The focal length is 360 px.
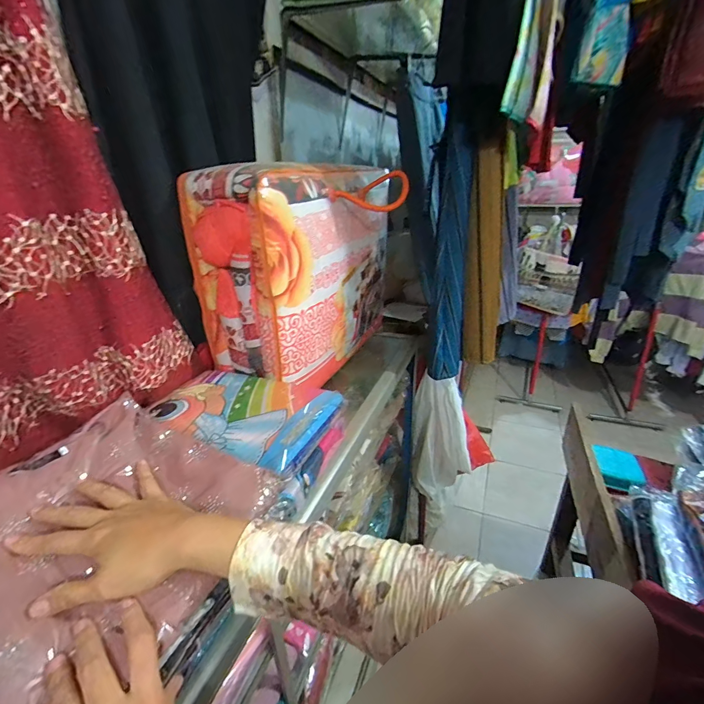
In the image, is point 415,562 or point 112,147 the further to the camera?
point 112,147

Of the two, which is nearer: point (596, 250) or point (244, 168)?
point (244, 168)

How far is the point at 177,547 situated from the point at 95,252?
39.1 cm

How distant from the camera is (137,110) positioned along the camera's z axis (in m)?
0.54

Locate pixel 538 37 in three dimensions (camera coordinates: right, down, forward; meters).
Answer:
(0.267, -0.452, 0.519)

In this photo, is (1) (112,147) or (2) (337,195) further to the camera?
(2) (337,195)

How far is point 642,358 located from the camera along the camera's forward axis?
2329mm

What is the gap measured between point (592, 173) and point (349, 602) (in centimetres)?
86.2

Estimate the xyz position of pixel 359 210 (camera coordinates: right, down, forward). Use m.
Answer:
(0.016, -0.288, 0.738)

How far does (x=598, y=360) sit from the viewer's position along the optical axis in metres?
2.41

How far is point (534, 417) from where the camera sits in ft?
7.51

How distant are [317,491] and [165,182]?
549mm

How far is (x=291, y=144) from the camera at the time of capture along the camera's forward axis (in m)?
1.10

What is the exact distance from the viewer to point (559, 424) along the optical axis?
2421 millimetres

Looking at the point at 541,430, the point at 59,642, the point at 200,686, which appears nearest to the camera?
the point at 59,642

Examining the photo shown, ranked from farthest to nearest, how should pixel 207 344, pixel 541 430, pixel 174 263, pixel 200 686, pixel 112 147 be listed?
pixel 541 430
pixel 207 344
pixel 174 263
pixel 112 147
pixel 200 686

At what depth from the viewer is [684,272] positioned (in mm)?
1964

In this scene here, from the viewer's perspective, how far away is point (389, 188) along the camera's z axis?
928mm

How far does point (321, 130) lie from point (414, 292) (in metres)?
0.63

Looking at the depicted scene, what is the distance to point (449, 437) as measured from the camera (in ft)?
3.67

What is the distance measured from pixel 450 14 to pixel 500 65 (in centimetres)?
10.7

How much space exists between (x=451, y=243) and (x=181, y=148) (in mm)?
523

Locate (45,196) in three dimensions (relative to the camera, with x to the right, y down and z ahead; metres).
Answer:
(-0.374, -0.189, 0.441)
